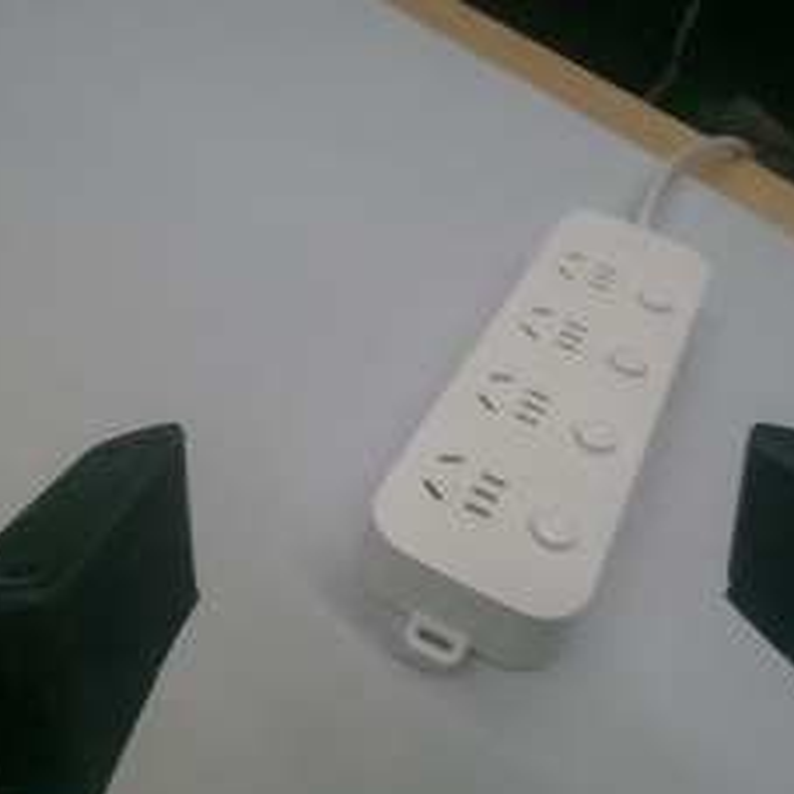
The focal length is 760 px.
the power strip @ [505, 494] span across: 66 mm.
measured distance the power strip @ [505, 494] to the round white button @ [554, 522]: 16 mm.
